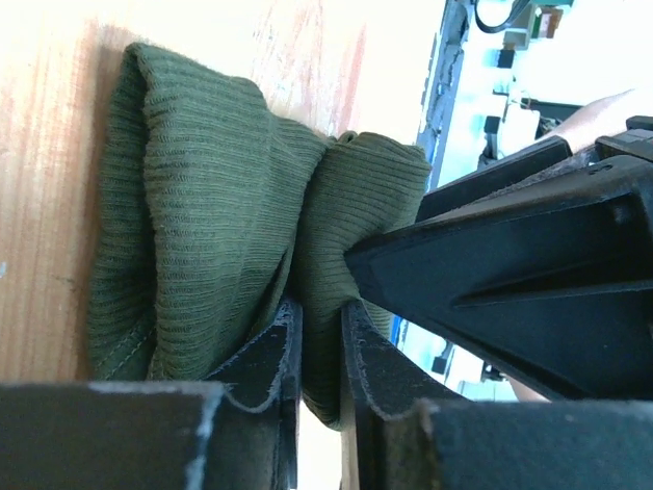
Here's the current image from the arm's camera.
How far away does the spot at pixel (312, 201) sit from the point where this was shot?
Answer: 12.2 centimeters
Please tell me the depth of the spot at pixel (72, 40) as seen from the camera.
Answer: 6.3 centimeters
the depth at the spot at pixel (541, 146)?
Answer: 16.4 centimeters
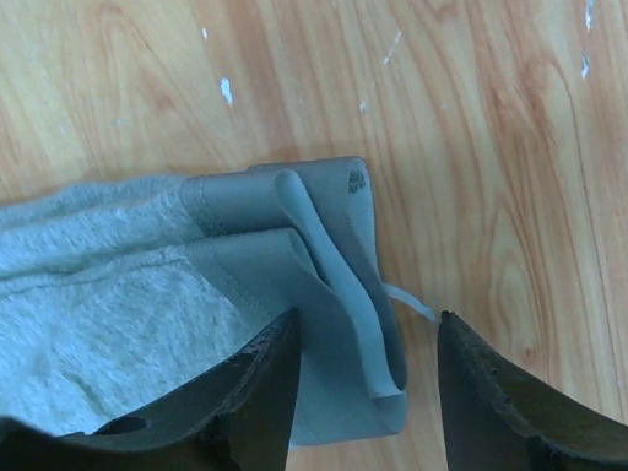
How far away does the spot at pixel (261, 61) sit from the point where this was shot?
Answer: 14.7 centimeters
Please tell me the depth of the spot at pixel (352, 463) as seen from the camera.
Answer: 17.7 centimeters
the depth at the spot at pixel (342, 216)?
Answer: 13.9 centimeters
